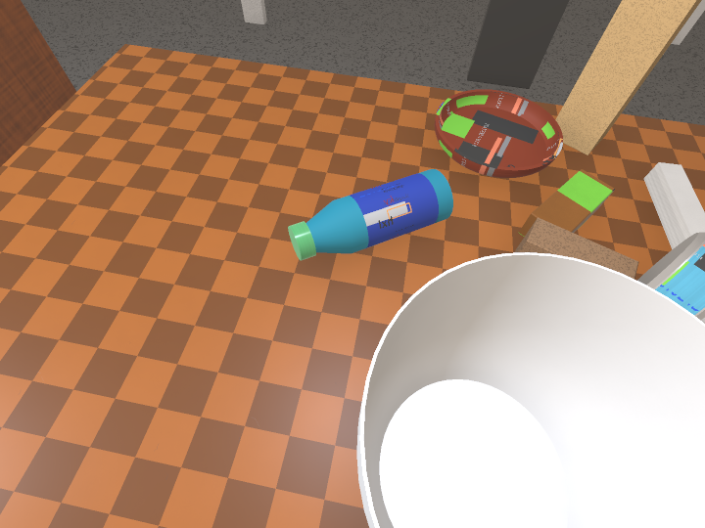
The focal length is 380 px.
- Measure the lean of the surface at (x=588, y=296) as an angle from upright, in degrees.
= 1
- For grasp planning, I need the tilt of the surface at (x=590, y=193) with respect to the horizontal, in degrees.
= 0
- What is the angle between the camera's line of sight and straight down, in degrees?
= 33
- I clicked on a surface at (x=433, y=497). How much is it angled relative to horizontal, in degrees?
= 0
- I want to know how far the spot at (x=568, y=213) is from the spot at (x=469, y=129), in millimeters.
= 155
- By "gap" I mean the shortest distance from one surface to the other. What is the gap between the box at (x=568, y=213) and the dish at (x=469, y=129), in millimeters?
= 27
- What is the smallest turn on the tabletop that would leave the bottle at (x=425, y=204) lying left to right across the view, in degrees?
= 25
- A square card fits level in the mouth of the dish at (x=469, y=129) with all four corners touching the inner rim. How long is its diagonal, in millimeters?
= 128
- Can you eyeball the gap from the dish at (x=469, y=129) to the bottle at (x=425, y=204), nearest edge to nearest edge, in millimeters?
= 54
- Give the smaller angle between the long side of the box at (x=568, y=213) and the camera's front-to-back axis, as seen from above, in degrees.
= 45
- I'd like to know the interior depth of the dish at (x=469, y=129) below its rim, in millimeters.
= 16
